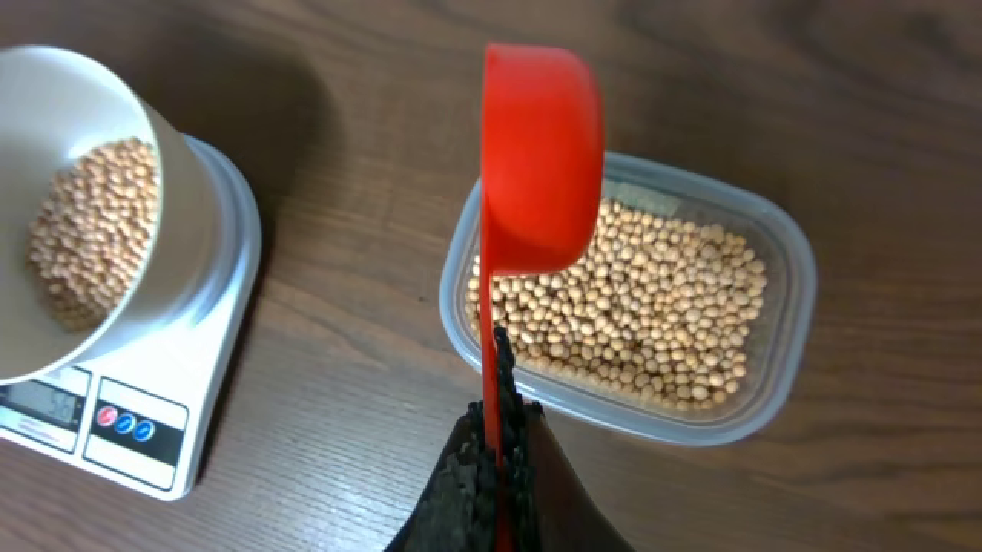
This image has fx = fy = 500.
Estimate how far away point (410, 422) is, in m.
0.301
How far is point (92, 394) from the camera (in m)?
0.313
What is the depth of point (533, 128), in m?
0.108
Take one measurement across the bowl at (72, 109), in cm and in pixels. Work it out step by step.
Actual size ≈ 13.9 cm
Edges: (108, 69), (108, 351)
Apparent size = 351 - 69 = 282 px
